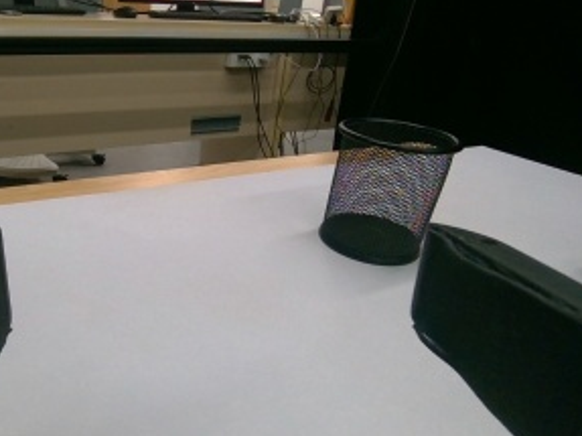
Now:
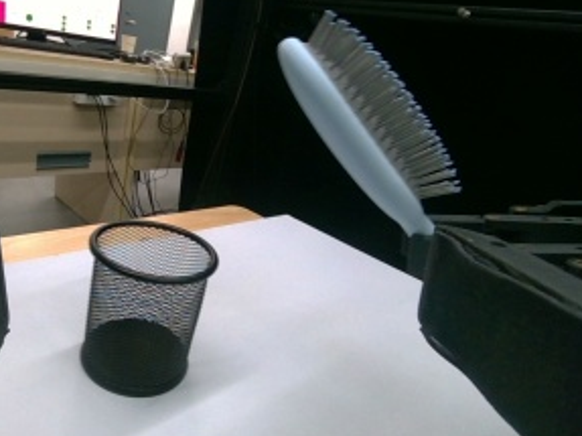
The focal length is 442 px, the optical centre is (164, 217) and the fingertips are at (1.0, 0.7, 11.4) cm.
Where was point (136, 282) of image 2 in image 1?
[388, 152]
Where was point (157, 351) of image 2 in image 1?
[389, 235]
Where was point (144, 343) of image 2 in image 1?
[376, 230]
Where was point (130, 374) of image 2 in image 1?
[372, 247]
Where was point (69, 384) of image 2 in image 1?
[317, 253]
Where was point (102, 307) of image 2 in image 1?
[345, 188]
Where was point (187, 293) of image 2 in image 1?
[437, 164]
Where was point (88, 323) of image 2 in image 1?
[328, 205]
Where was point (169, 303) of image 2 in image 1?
[417, 175]
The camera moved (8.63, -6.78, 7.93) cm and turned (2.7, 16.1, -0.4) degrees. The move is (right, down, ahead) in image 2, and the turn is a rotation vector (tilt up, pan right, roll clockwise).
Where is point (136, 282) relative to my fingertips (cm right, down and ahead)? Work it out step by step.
Same point in image 1: (388, 152)
Lens distortion: small
Corrected for the turn = (388, 152) rotated by (-2.7, -16.1, 0.4) degrees = (248, 179)
Disparity in x = 248 - 136 = 112 px
Pixels from centre = 248 - 164 = 84 px
Depth = (focal length * move right - pixels from centre * move ahead) / disparity = (442 * 8.63 - 84 * 7.93) / 112 = (3814.46 - 666.12) / 112 = 3148.34 / 112 = 28.1 cm
Right of the camera = (x - centre x) * depth / focal length = (136 - 164) * 28.1 / 442 = -1.8 cm
Down from the camera = (y - centre y) * depth / focal length = (282 - 217) * 28.1 / 442 = 4.1 cm
Offset = (right, down, depth) - fingertips = (-1.8, 4.1, 28.1) - (1.0, 0.7, 11.4) = (-2.8, 3.4, 16.7) cm
If I closed now, would that point be between the fingertips? no
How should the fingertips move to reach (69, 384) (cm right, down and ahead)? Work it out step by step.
Same point in image 1: (317, 253)
Lens distortion: small
Corrected for the turn = (317, 253) rotated by (-2.7, -16.1, 0.4) degrees = (187, 272)
Disparity in x = 187 - 69 = 118 px
Pixels from centre = 187 - 164 = 23 px
Depth = (focal length * move right - pixels from centre * move ahead) / disparity = (442 * 8.63 - 23 * 7.93) / 118 = (3814.46 - 182.39) / 118 = 3632.07 / 118 = 30.8 cm
Right of the camera = (x - centre x) * depth / focal length = (69 - 164) * 30.8 / 442 = -6.6 cm
Down from the camera = (y - centre y) * depth / focal length = (384 - 217) * 30.8 / 442 = 11.6 cm
Offset = (right, down, depth) - fingertips = (-6.6, 11.6, 30.8) - (1.0, 0.7, 11.4) = (-7.6, 10.9, 19.4) cm
If I closed now, would that point be between the fingertips? no
